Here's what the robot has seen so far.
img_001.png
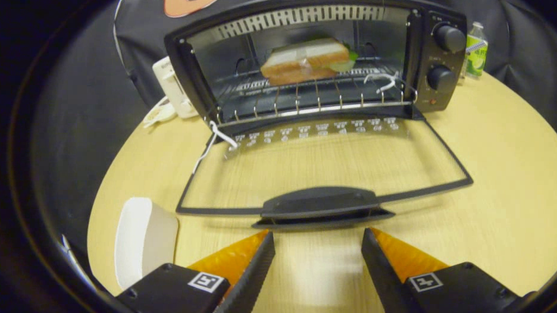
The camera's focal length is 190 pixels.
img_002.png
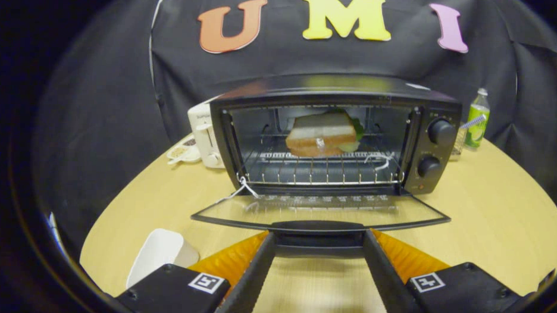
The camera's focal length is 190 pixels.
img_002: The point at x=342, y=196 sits 29.0 centimeters from the camera.
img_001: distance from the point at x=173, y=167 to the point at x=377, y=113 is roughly 31.1 centimeters
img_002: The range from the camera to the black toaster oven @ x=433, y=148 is 20.1 centimeters.
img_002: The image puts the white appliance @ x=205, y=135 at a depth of 38.1 centimeters.
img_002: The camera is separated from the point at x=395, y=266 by 7.5 centimeters.
